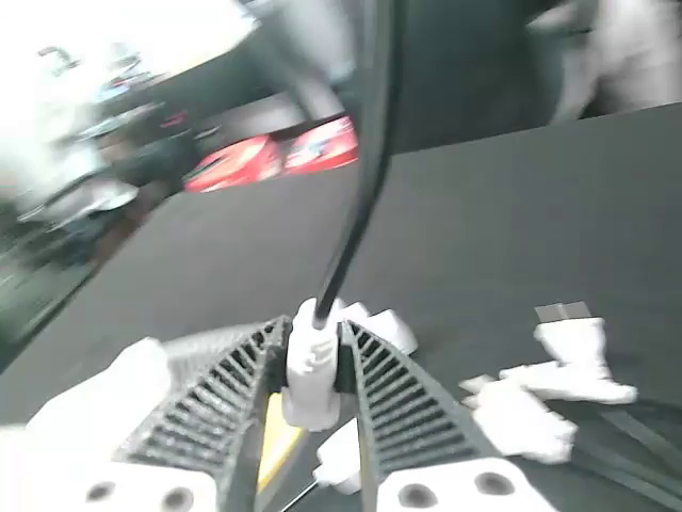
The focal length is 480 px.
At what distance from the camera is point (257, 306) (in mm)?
446

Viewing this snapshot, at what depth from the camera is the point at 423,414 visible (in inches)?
3.58

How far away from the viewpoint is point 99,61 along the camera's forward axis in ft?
7.440

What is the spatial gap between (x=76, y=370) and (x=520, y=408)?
456 millimetres

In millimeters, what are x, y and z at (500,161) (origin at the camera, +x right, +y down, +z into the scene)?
(144, -77, 422)

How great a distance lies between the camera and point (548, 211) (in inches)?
13.75

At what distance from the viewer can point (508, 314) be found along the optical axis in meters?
0.303

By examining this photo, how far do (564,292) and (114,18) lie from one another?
2442 mm

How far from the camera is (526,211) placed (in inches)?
14.16

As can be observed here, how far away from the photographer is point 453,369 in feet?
0.962

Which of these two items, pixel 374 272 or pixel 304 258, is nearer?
pixel 374 272

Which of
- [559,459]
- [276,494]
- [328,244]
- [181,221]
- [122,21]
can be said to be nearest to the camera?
[559,459]

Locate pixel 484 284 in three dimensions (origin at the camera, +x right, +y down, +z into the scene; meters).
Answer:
(0.101, 0.023, 0.329)

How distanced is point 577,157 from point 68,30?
2481 millimetres

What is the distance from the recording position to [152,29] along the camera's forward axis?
2190mm

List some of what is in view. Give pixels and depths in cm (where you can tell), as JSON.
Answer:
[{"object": "cable", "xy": [363, 161]}, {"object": "plug", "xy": [309, 373], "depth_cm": 11.5}]

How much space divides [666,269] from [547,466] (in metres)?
0.132

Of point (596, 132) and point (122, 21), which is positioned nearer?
point (596, 132)
